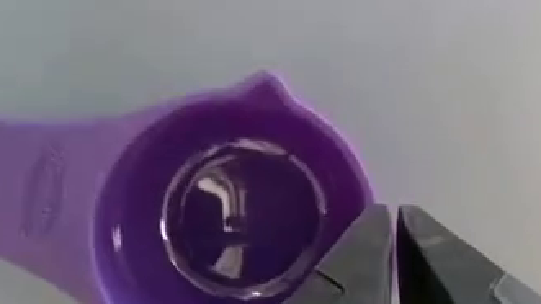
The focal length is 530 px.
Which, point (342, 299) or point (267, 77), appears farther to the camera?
point (267, 77)

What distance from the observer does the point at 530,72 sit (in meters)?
0.167

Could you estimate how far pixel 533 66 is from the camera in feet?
0.550

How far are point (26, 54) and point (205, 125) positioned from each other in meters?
0.055

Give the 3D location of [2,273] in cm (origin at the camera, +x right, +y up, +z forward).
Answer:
(-7.4, -3.4, 16.6)

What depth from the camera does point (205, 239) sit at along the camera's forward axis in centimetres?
16.3

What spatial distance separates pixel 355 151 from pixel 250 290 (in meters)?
0.051

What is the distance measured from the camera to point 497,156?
6.56 inches

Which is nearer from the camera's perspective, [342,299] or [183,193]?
[342,299]

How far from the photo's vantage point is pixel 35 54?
16.8 centimetres

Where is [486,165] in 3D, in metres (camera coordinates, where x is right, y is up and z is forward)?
(0.069, -0.004, 0.166)

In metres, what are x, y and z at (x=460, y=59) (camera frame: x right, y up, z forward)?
(0.061, 0.030, 0.168)

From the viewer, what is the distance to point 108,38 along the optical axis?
16.8cm

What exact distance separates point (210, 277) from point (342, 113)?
62 mm

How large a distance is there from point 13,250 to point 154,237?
3.9cm

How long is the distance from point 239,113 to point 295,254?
44mm

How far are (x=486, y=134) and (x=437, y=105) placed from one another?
1.9 cm

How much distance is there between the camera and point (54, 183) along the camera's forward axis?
0.164 meters

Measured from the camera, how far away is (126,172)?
160 millimetres

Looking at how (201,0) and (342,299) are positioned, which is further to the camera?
(201,0)

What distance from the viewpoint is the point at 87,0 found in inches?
6.63
